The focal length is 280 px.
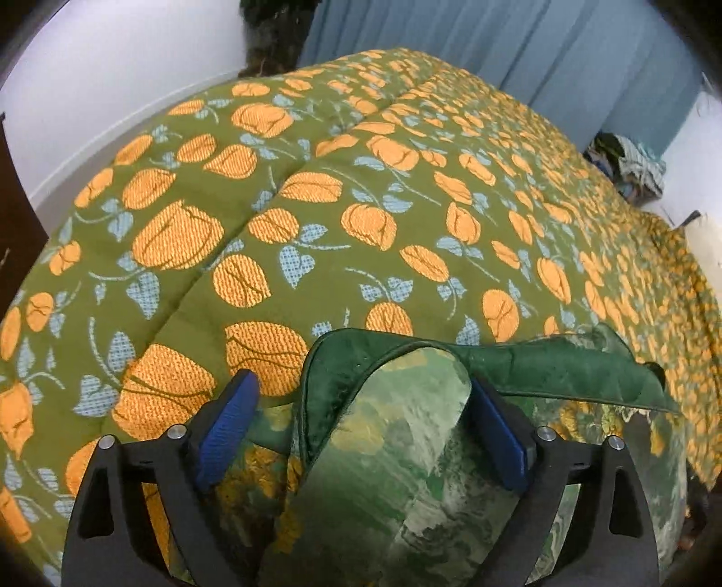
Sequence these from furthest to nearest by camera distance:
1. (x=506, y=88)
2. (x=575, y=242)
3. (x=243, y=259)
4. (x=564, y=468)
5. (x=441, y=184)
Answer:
(x=506, y=88) → (x=575, y=242) → (x=441, y=184) → (x=243, y=259) → (x=564, y=468)

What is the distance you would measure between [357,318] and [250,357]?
0.050 meters

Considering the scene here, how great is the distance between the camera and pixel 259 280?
0.394ft

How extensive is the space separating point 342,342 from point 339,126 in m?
0.209

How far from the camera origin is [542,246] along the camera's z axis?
0.224 meters

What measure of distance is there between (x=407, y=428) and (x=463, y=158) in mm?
269

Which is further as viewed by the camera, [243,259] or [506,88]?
[506,88]

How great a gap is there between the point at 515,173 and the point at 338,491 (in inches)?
15.58

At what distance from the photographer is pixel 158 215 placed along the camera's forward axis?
0.389ft

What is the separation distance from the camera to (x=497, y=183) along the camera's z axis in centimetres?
24.5

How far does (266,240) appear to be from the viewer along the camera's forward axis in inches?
5.20

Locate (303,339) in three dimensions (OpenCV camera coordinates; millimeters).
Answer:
(-23, 17, 113)

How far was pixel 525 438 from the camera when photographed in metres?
0.064

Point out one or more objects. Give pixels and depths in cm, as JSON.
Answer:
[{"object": "large garment", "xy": [406, 451], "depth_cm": 7.3}]

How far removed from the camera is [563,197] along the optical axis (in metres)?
0.345

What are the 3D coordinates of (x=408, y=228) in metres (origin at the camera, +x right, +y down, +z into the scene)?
(0.030, -0.043, 0.165)

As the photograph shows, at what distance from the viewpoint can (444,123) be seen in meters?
0.325

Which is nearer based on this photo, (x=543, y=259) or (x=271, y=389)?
(x=271, y=389)
